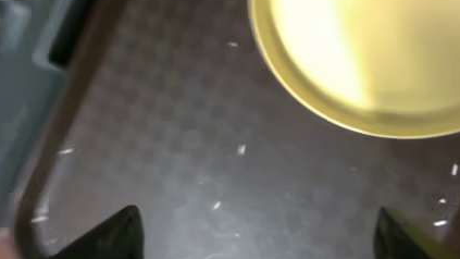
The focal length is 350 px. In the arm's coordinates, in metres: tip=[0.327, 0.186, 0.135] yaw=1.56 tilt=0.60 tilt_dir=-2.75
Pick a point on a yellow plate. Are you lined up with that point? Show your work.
Yellow plate: at (418, 8)
Where the gripper would land if lowered vertically: (311, 187)
Offset right in the image ≈ 0.069 m
Offset up in the image ≈ 0.112 m
Image right, in the arm's axes = (cos(yaw), sin(yaw)) = (cos(1.56), sin(1.56)) = (0.011, 1.000)
Image up, in the arm's axes = (-sin(yaw), cos(yaw)) = (-1.000, 0.011)
Move = offset right * image right + offset up * image up = 0.069 * (0.011, 1.000) + 0.112 * (-1.000, 0.011) = (-0.111, 0.070) m
Goal = tip + move = (0.327, 0.186) + (-0.111, 0.070) = (0.216, 0.256) m
Distance to move = sqrt((-0.111)^2 + 0.070^2) = 0.131 m
Lined up (within 0.02 m)? 0.131 >= 0.02, so no
